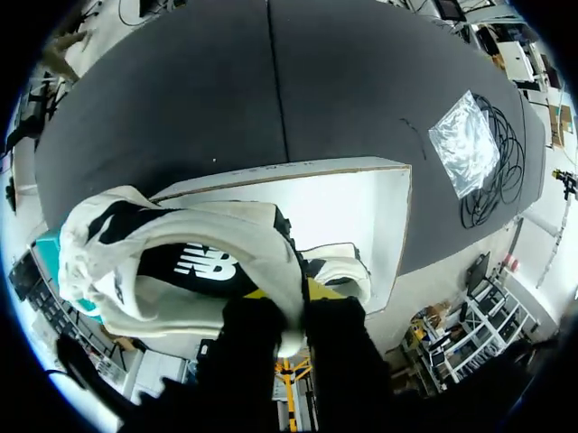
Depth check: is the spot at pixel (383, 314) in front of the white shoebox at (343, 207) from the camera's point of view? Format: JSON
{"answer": false}
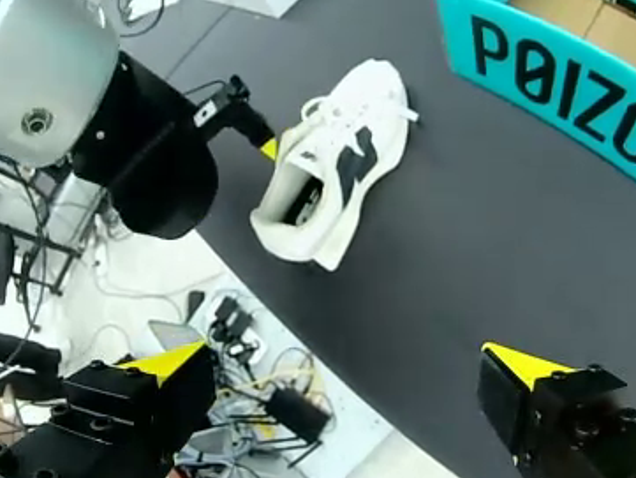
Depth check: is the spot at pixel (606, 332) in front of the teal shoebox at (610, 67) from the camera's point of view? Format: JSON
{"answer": false}
